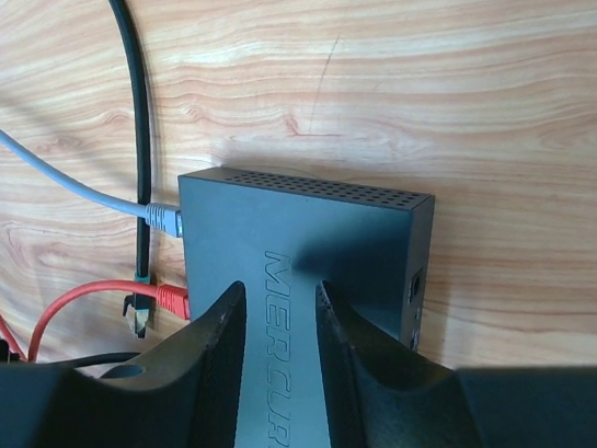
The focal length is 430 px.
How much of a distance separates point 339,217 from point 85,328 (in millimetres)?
255

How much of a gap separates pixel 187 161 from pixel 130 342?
144mm

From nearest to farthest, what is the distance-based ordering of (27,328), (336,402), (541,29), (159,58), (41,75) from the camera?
1. (336,402)
2. (541,29)
3. (159,58)
4. (41,75)
5. (27,328)

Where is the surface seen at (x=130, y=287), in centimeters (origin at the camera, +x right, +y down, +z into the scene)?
(-9.2, 3.5, 23.0)

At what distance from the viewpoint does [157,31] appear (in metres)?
0.20

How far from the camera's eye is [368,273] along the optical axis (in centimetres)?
13.8

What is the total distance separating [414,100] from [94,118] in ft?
0.60

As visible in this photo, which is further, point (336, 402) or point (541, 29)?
point (541, 29)

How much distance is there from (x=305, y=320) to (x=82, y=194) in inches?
5.83

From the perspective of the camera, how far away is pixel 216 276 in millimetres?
177

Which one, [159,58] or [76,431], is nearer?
[76,431]

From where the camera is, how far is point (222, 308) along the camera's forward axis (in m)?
0.12

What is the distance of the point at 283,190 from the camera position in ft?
0.49

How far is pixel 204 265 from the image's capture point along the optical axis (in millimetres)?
180

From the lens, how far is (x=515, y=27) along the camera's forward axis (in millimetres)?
123

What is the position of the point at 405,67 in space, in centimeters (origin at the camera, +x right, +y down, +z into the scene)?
(3.5, -5.1, 14.1)

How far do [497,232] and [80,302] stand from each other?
0.28 m

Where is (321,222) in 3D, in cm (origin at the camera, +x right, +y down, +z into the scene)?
(0.8, 0.0, 14.3)

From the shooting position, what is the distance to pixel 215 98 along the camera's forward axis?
187 millimetres

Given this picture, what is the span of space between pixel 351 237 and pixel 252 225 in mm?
40

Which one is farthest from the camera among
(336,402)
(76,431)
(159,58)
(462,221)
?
(159,58)

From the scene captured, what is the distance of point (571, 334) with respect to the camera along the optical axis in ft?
0.44
